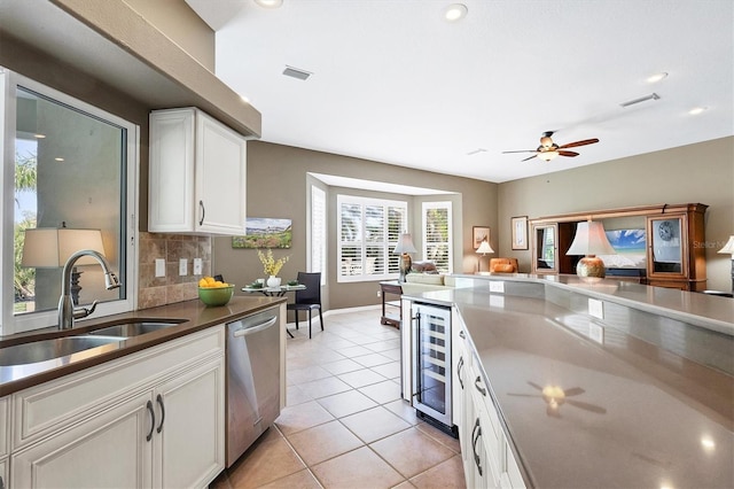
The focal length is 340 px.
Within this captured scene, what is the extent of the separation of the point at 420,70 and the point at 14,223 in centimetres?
313

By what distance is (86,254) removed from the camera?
152 cm

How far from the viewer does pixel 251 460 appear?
6.59 ft

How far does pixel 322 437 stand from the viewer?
2.26 m

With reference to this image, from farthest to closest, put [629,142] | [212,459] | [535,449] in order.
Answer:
[629,142] → [212,459] → [535,449]

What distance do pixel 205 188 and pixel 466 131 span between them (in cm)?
391

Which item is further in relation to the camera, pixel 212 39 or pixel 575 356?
pixel 212 39

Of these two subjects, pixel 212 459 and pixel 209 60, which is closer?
pixel 212 459

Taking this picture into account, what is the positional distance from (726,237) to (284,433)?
22.1ft

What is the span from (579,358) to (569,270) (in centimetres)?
651

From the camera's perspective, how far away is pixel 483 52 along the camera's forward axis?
9.64ft

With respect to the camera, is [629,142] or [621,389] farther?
[629,142]

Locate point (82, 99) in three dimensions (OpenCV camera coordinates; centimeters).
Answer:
(-148, -75, 177)

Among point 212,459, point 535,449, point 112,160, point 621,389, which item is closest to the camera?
point 535,449

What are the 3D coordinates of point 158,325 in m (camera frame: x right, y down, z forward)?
(-1.10, 0.43, 1.79)

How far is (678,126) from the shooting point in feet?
15.5

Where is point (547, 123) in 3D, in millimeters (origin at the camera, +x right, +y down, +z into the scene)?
(2435, -1631, 4586)

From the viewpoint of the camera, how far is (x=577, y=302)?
1.96 meters

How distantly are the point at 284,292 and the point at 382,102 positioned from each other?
2.87 m

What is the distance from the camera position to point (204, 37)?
253 centimetres

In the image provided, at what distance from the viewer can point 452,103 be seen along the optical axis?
4004mm

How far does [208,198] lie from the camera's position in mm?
2246

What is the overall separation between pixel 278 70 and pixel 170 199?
5.97 feet
